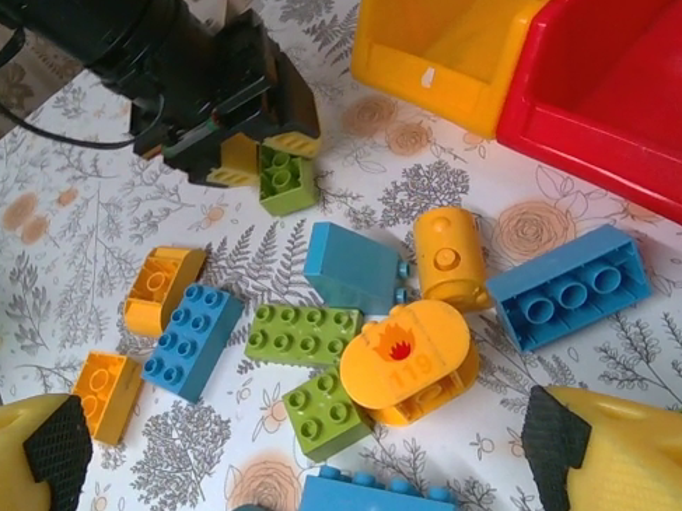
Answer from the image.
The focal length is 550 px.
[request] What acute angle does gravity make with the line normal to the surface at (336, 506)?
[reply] around 1°
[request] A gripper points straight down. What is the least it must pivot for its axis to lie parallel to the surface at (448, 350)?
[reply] around 90°
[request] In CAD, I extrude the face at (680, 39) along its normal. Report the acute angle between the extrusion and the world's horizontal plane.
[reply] around 88°
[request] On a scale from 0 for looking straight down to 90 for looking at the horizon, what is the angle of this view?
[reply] around 36°
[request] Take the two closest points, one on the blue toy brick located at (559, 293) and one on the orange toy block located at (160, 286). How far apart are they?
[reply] around 18.4 centimetres
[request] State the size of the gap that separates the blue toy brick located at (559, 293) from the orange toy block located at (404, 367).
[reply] around 1.5 centimetres
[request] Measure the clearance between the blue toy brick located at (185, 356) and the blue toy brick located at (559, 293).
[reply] around 14.4 centimetres
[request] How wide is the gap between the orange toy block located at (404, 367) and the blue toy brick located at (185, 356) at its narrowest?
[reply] around 8.8 centimetres
